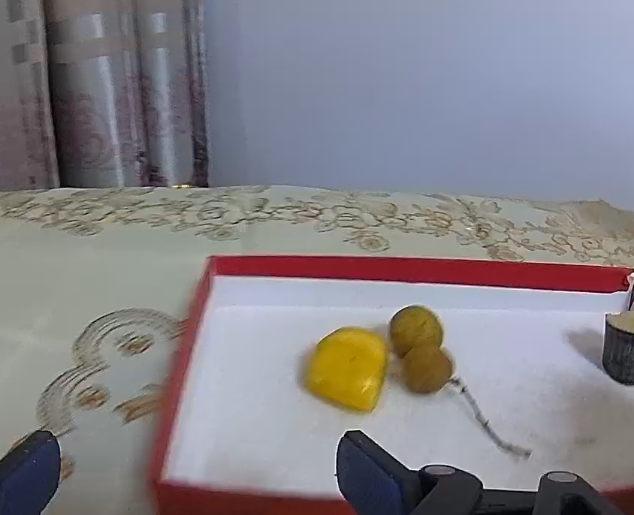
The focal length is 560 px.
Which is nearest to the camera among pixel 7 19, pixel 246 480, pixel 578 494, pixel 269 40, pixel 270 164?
pixel 578 494

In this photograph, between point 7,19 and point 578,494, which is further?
point 7,19

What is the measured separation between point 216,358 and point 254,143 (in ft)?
3.299

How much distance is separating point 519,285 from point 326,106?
2.893ft

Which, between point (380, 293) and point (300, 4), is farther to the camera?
point (300, 4)

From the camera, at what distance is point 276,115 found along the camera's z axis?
1216mm

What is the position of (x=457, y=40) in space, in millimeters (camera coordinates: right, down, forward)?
(292, -425, 1032)

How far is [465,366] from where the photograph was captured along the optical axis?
0.316m

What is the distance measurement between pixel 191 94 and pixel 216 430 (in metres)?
1.066

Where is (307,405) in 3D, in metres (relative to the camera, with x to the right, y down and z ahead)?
(-0.004, 0.075, 0.278)

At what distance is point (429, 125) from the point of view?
1.122 meters

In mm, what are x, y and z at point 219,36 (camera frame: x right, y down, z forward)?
(-199, -500, 1182)

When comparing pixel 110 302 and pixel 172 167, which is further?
pixel 172 167

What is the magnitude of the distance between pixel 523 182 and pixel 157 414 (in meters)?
1.010

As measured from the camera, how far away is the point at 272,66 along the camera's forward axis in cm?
117.6

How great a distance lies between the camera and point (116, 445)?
0.799 feet

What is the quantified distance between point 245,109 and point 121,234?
84.4 centimetres

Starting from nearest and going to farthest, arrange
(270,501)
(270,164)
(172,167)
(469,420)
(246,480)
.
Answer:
(270,501), (246,480), (469,420), (172,167), (270,164)

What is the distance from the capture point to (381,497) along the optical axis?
0.110 meters

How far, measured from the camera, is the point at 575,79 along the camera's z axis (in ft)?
3.218

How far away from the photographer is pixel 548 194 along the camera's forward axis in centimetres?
109.4

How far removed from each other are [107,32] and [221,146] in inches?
20.65

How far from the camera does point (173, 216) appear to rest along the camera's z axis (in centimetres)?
48.4
